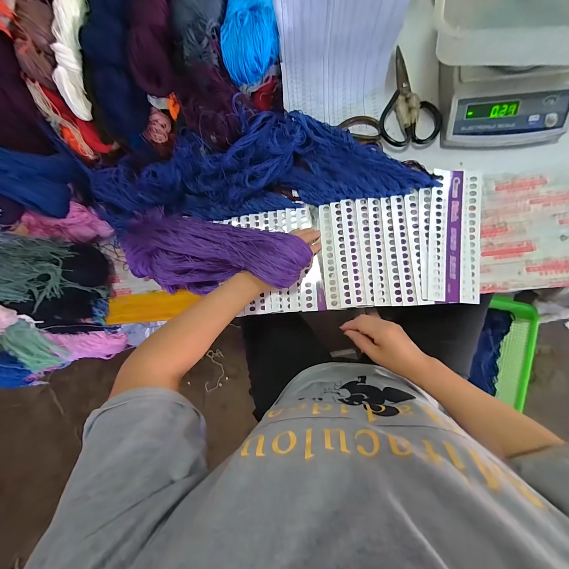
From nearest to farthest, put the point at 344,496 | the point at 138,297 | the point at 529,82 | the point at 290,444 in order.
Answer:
the point at 344,496 → the point at 290,444 → the point at 529,82 → the point at 138,297

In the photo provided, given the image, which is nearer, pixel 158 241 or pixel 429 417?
pixel 429 417

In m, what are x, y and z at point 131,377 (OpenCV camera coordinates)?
(-0.202, 0.123, 0.324)

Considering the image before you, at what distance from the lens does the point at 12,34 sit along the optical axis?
0.374m

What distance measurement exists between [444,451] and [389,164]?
1.445 ft

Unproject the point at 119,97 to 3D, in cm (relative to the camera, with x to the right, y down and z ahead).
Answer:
(-28.1, -31.7, 41.6)

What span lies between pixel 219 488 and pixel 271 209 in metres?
0.440

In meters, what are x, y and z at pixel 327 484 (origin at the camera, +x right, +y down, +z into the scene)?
(0.034, 0.161, 0.197)

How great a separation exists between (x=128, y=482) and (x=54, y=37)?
624 millimetres

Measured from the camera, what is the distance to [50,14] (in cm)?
37.8

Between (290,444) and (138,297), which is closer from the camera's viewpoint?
(290,444)

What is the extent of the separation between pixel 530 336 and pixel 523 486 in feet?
3.073

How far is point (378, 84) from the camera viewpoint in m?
0.490

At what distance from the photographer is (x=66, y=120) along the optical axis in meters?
0.464

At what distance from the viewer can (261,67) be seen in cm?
39.6

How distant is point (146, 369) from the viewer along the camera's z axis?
33.6 cm

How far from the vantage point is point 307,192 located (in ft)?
1.602

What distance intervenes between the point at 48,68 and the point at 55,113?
8.8 cm

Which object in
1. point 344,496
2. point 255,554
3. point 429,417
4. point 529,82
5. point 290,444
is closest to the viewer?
point 255,554

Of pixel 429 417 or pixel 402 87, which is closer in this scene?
pixel 429 417

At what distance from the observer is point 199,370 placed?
1.187 meters

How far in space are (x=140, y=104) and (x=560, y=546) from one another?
28.63 inches

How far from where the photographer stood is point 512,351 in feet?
2.987
